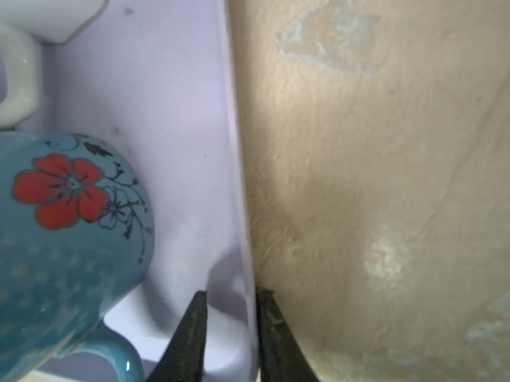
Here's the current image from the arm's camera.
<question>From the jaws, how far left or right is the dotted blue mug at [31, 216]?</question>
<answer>left: 5.7 cm</answer>
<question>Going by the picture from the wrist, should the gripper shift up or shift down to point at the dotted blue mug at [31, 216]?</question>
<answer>up</answer>
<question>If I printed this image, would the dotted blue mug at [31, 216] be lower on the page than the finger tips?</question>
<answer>no</answer>
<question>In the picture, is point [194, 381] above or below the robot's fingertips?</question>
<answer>below</answer>
